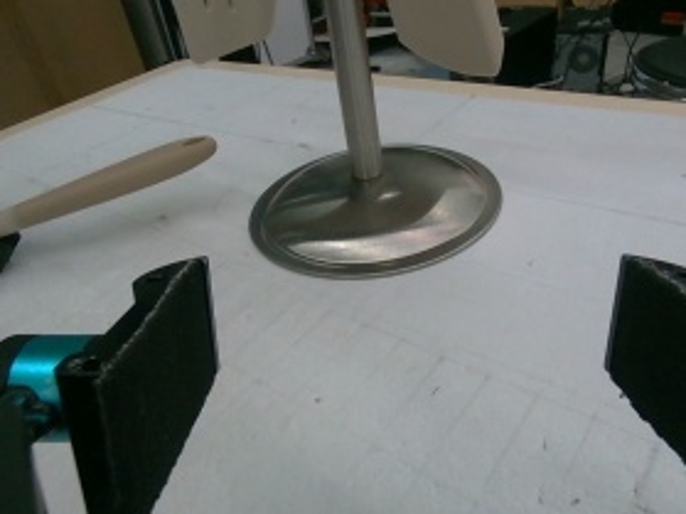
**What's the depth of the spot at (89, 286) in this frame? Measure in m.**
That's 0.295 m.

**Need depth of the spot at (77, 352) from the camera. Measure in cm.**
Approximately 6.9 cm.

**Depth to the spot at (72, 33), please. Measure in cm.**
Looks like 187.0 cm.

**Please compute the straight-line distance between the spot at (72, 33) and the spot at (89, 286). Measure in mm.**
1931 mm or so.

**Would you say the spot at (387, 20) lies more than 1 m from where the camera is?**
Yes

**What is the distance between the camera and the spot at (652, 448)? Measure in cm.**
Its depth is about 16.7 cm.

